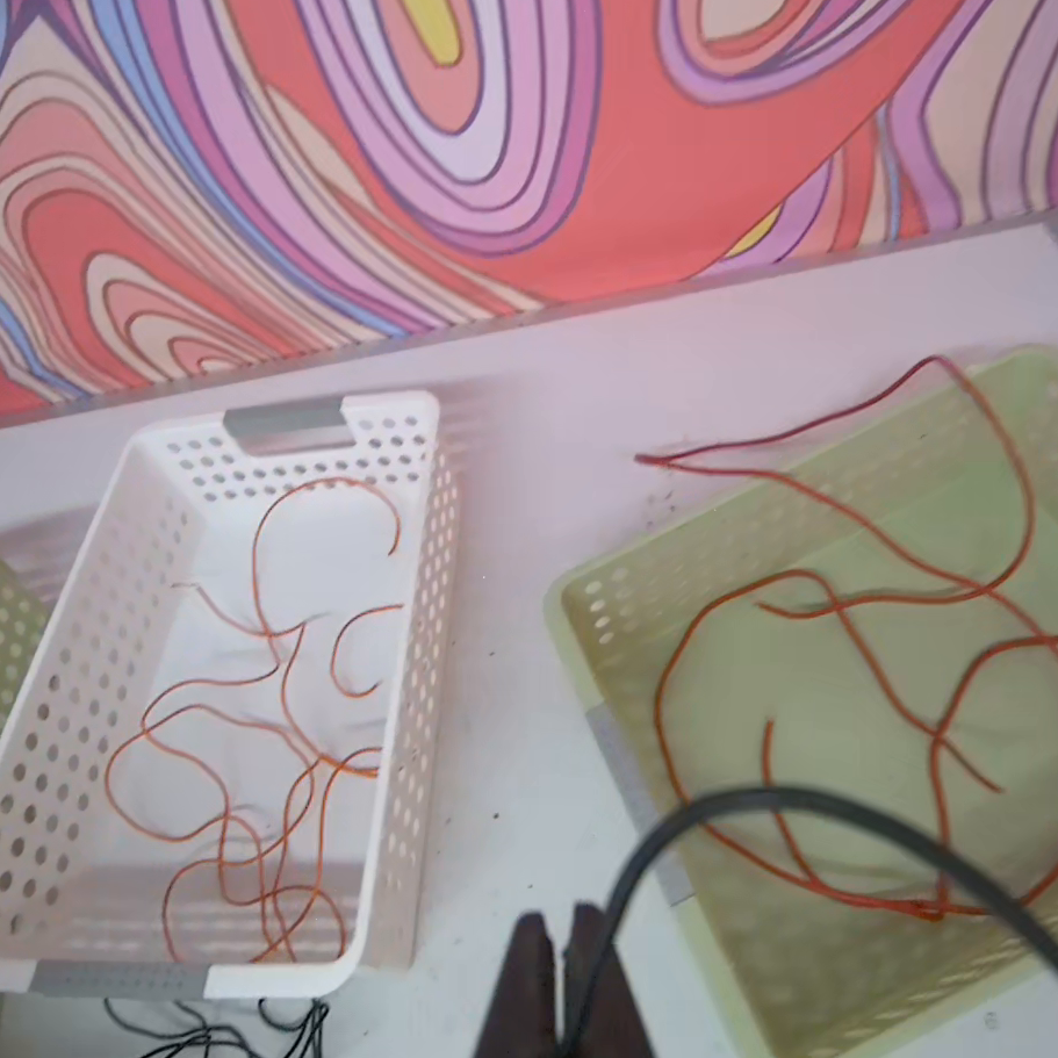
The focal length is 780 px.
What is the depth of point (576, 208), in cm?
58.9
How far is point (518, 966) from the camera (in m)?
0.082
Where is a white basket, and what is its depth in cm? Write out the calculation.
Position in the image: (54, 882)
Edges: (159, 996), (221, 416)
Span in the image = √((221 − 159)² + (996 − 416)²) = 583 px
Physical span ≈ 30.3 cm
Distance = focal length × physical span / span in the image = 780 × 30.3 / 583 = 40.5 cm
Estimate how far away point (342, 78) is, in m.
0.516
